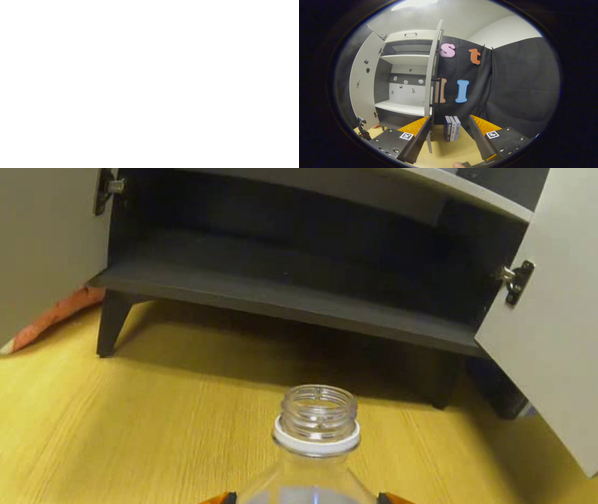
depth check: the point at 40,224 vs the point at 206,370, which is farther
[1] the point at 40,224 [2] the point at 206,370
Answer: [2] the point at 206,370
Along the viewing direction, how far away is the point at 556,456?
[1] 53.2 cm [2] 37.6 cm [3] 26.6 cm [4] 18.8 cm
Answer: [2] 37.6 cm
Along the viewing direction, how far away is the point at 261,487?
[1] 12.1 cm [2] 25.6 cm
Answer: [1] 12.1 cm
